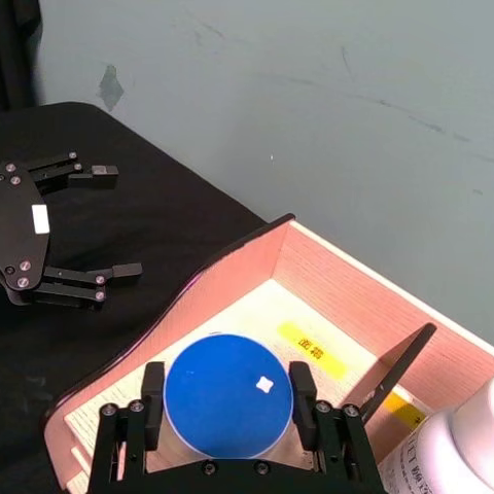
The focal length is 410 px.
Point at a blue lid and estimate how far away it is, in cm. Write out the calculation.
Pixel: (228, 393)
Edge pixels: (165, 396), (291, 396)
Apparent span = 291 − 165 = 126 px
Real span ≈ 4.6 cm
Distance from the camera = focal length × real span ÷ apparent span = 410 × 4.6 ÷ 126 = 15.0 cm
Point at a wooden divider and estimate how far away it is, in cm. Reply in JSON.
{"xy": [401, 359], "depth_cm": 20.4}
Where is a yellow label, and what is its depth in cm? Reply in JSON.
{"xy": [307, 345], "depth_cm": 26.3}
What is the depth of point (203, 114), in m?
0.53
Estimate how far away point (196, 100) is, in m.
0.53
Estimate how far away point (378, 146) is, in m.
0.38
